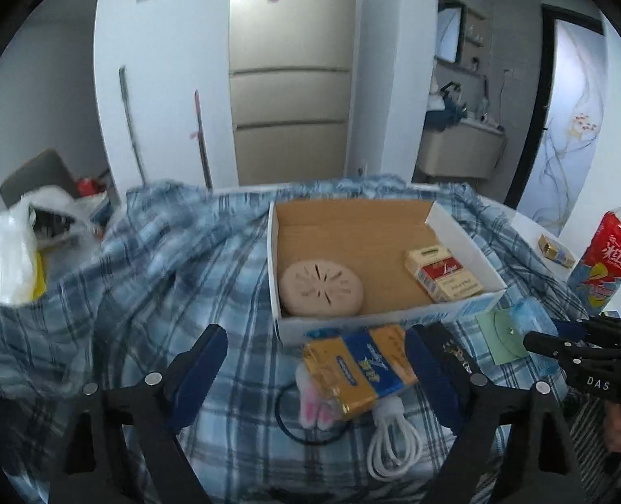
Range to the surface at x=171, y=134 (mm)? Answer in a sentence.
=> That's 1258mm.
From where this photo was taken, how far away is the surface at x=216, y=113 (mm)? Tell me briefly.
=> About 1268mm from the camera.
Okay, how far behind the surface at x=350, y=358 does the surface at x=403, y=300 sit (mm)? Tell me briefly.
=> Just about 89mm.
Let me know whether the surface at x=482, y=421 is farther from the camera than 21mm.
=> yes
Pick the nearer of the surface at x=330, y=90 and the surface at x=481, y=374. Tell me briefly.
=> Should be the surface at x=481, y=374.
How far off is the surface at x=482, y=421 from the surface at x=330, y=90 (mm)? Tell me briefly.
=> Estimated: 1148mm.
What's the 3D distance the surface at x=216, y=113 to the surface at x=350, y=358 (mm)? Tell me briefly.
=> approx 1551mm
